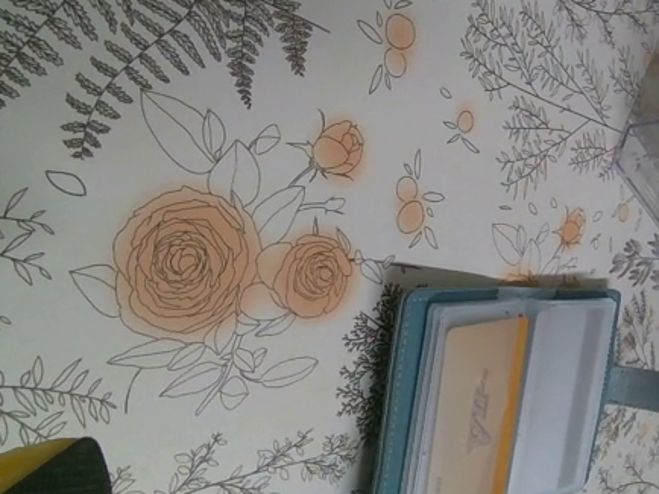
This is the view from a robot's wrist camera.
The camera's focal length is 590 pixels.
i need the depth for the orange-tan credit card at (x=476, y=414)
No need to be exact. Answer: approximately 22cm
distance from the orange-tan credit card at (x=476, y=414) to the surface at (x=119, y=139)? No need to be exact. Answer: approximately 16cm
What is the distance between the camera and the surface at (x=431, y=319)? No need to be exact. Answer: approximately 20cm
What's the z-distance of the surface at (x=623, y=143) from the camera? No need to be exact. Answer: approximately 28cm
Please compare the surface at (x=573, y=403) and the surface at (x=366, y=327) and say which is nearer to the camera. Answer: the surface at (x=366, y=327)
Guess how far the surface at (x=148, y=201) is from the lens. No need to be exact. Answer: approximately 15cm
How far is the surface at (x=78, y=265) located from the surface at (x=366, y=327)? No need to be exact. Answer: approximately 9cm
What is the distance between the surface at (x=573, y=403) and the surface at (x=148, y=201), measured point to point? No need to be exact. Answer: approximately 21cm
